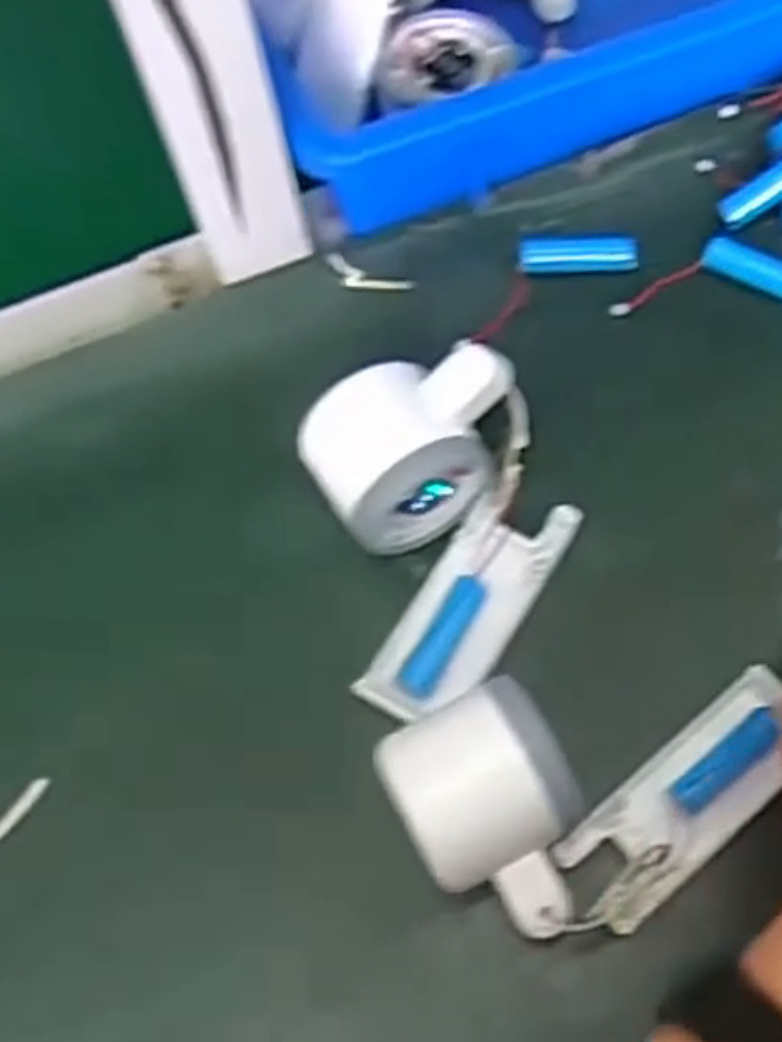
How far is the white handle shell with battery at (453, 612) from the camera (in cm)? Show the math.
Endpoints: (556, 505), (409, 721)
Actual size ≈ 10.4 cm
Apparent size = √((556 − 409)² + (721 − 505)²) = 261 px
Focal length ≈ 1170 px
Depth = focal length × actual size ÷ apparent size = 1170 × 10.4 ÷ 261 = 46.6 cm
